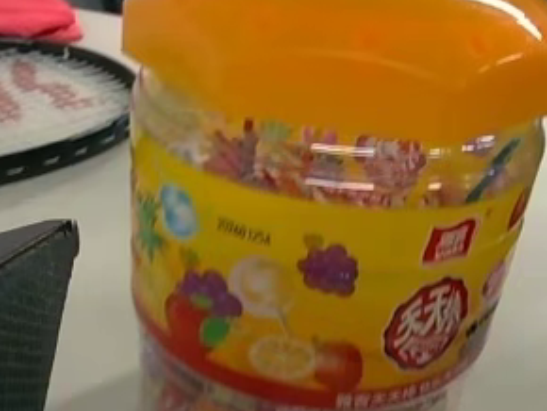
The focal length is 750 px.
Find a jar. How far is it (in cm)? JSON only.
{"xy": [342, 238], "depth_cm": 18.4}
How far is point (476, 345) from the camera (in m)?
0.230
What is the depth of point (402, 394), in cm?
21.5
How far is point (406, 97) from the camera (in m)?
0.169
